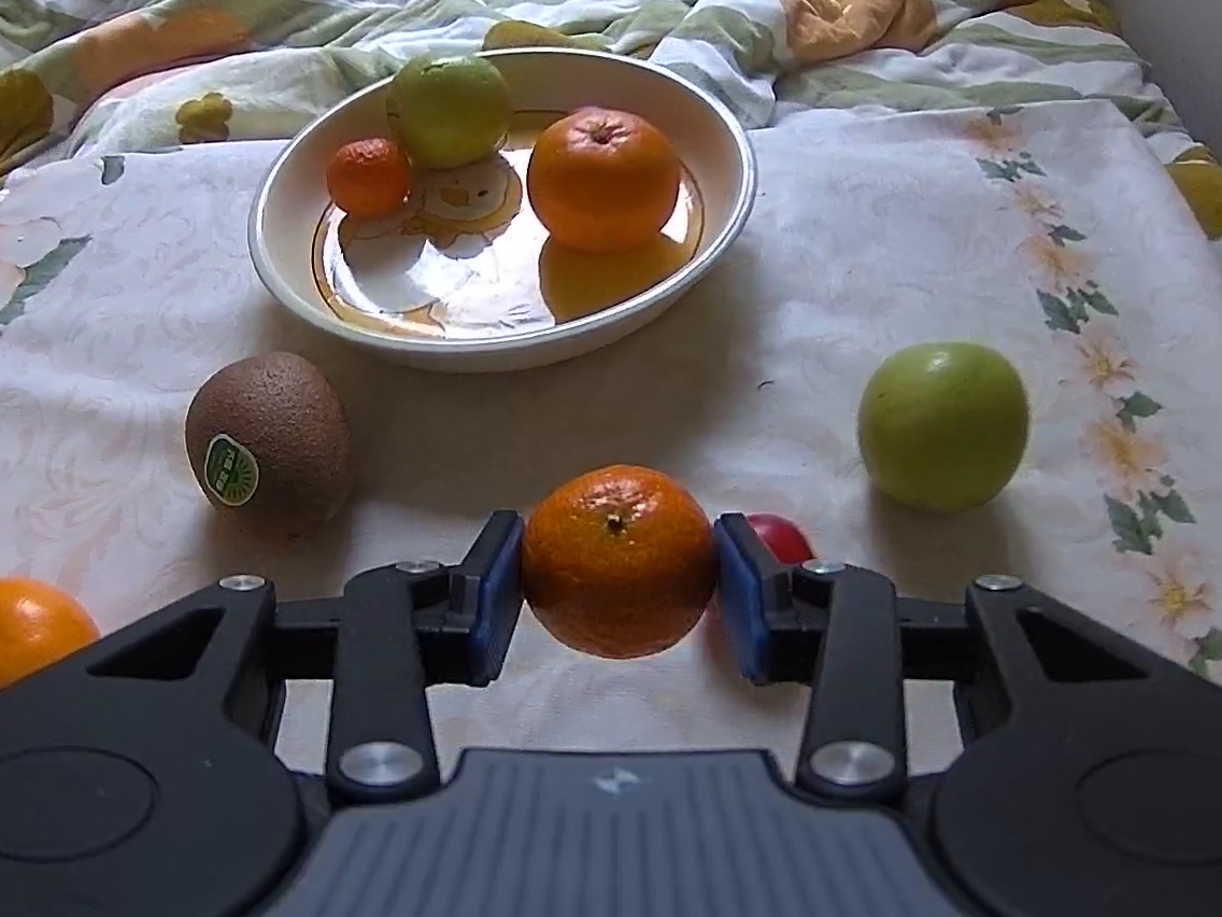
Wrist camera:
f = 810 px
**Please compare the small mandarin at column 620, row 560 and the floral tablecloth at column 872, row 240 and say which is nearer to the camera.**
Looks like the small mandarin.

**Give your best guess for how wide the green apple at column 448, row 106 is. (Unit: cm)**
Looks like 5.4 cm.

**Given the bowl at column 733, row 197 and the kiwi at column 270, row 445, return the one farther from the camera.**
The bowl sits farther back.

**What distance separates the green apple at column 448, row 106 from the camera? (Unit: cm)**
It's about 32.0 cm away.

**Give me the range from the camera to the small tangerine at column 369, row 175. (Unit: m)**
0.309 m, roughly.

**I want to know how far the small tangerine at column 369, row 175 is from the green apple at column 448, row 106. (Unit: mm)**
About 44 mm, straight-line.

